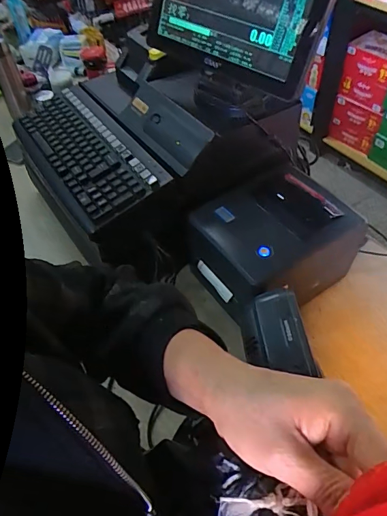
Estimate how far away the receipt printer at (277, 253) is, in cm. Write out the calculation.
Edge pixels: (200, 281), (349, 207)
True size ≈ 27.9 cm
Size in the image = √((349 - 200)² + (281 - 207)²) = 166 px
Focal length ≈ 410 px
Distance = focal length × true size / size in the image = 410 × 27.9 / 166 = 68.9 cm
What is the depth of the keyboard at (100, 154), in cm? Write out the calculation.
Edge pixels: (55, 94), (136, 204)
True size ≈ 24.3 cm
Size in the image = √((136 - 55)² + (204 - 94)²) = 137 px
Distance = focal length × true size / size in the image = 410 × 24.3 / 137 = 72.7 cm
